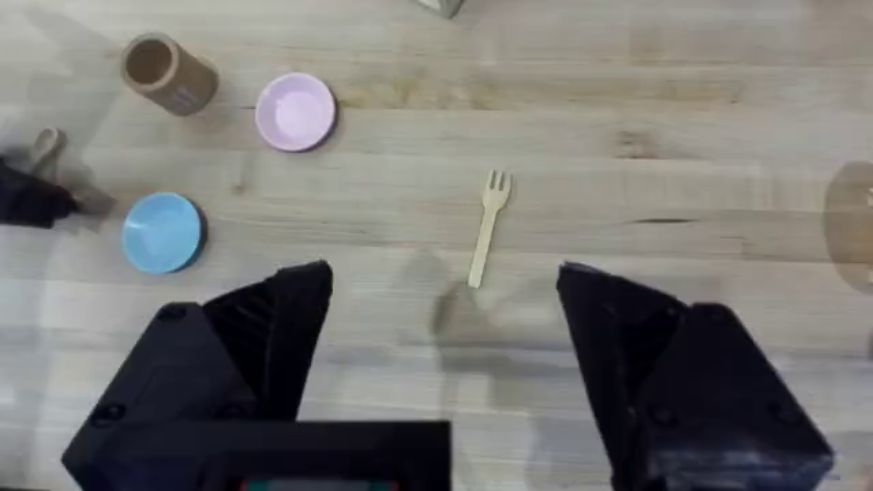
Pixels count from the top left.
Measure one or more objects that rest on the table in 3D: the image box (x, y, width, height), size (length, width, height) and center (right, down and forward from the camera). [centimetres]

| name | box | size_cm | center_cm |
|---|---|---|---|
| brown bamboo cup | [121, 33, 97, 83] | [6.6, 5.7, 5.8] | [-25.6, -16.2, 48.2] |

